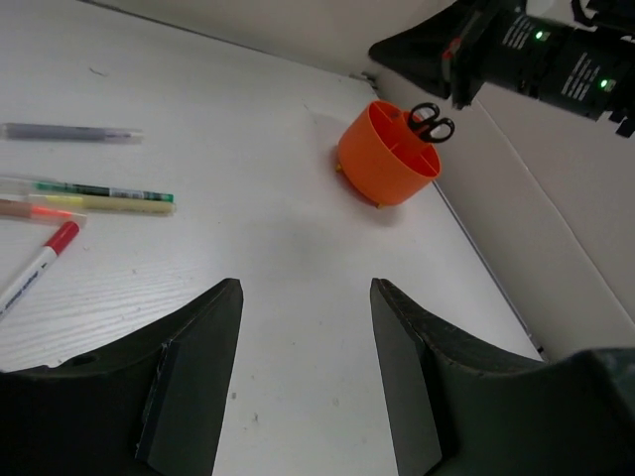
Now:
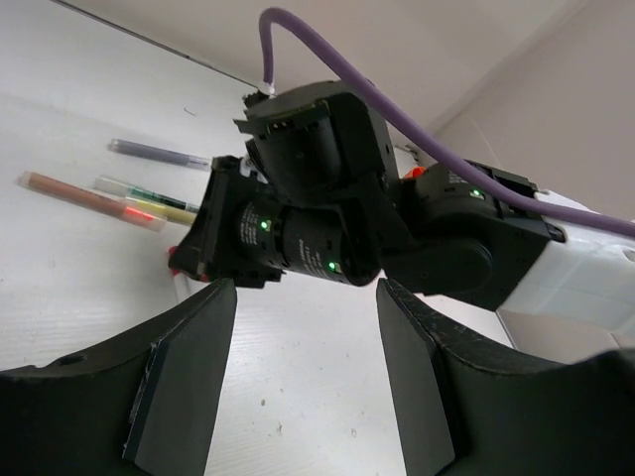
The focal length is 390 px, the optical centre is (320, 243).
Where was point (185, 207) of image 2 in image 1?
[109, 194]
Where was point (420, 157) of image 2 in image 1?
[379, 84]
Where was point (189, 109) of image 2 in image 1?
[97, 69]
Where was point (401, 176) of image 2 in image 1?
[360, 110]
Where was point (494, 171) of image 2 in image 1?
moved
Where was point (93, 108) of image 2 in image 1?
out of view
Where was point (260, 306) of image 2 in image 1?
hidden
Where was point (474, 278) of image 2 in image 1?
moved
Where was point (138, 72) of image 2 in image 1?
[19, 29]
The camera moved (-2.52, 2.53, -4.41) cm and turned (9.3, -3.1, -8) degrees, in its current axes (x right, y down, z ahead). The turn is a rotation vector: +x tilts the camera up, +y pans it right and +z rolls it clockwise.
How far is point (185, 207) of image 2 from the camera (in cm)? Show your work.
In image 1: (109, 194)
Lens distortion: small
With the camera's turn undone = (109, 194) rotated by (-9.3, 3.1, 8) degrees = (142, 232)
Shift in x = 142 − 185 = -43 px
Pixels from centre = 142 − 320 = -178 px
Depth = (focal length × move right − pixels from centre × move ahead) ÷ shift = (390 × (-2.52) − (-178) × (-4.41)) ÷ (-43) = (-982.8 − 784.98) ÷ (-43) = -1767.78 ÷ (-43) = 41.1 cm
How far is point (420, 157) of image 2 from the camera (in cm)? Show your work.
In image 1: (379, 84)
Lens distortion: small
With the camera's turn undone = (379, 84) rotated by (-9.3, 3.1, 8) degrees = (414, 163)
Shift in x = 414 − 420 = -6 px, too small to triangulate
Depth by eye ≈ 100.9 cm
